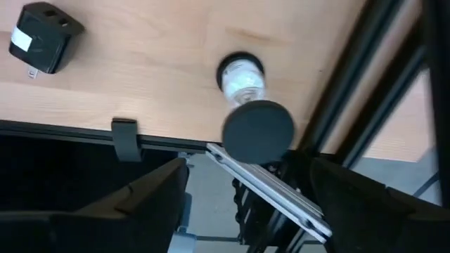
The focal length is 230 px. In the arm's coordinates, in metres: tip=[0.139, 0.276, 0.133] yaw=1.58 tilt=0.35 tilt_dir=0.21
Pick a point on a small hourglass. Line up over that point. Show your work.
Small hourglass: pixel (254, 126)
Spot straight below the gripper: (239, 114)
Offset right in the picture ≈ 0.011 m
Offset up in the picture ≈ -0.009 m
Picture right, in the arm's axes = (cos(yaw), sin(yaw)) = (cos(1.58), sin(1.58)) = (-0.009, 1.000)
Picture up, in the arm's axes = (-sin(yaw), cos(yaw)) = (-1.000, -0.009)
Move = offset right * picture right + offset up * picture up = 0.011 * (-0.009, 1.000) + (-0.009) * (-1.000, -0.009) = (0.009, 0.011) m
New position = tip + move = (0.139, 0.276) + (0.009, 0.011) = (0.148, 0.287) m
Length of the move = sqrt(0.009^2 + 0.011^2) = 0.014 m
Already lined up (within 0.02 m)? 0.014 < 0.02, so yes
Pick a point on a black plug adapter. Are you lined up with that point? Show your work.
Black plug adapter: pixel (43, 38)
Spot straight below the gripper: (239, 114)
Offset right in the picture ≈ -0.139 m
Offset up in the picture ≈ 0.027 m
Picture right, in the arm's axes = (cos(yaw), sin(yaw)) = (cos(1.58), sin(1.58)) = (-0.009, 1.000)
Picture up, in the arm's axes = (-sin(yaw), cos(yaw)) = (-1.000, -0.009)
Move = offset right * picture right + offset up * picture up = -0.139 * (-0.009, 1.000) + 0.027 * (-1.000, -0.009) = (-0.026, -0.139) m
New position = tip + move = (0.139, 0.276) + (-0.026, -0.139) = (0.113, 0.137) m
Length of the move = sqrt((-0.026)^2 + (-0.139)^2) = 0.141 m
Lined up (within 0.02 m)? 0.141 >= 0.02, so no
